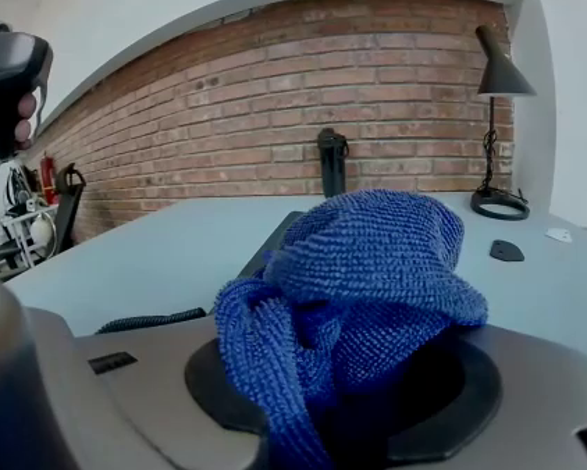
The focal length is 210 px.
How much more distant from the viewpoint is the spot at pixel 217,242 than the cloth located at 355,285? Give it in centimeters.
Answer:
38.5 cm.
Please tell me the depth of the spot at pixel 363,91 as seen from the camera. Give it in centimeters.
Answer:
51.8 cm.
i need the depth for the spot at pixel 455,109
Give it in centimeters.
Answer:
44.0 cm.
closer to camera: the spot at pixel 472,56 or the spot at pixel 173,93?
Answer:
The spot at pixel 472,56.
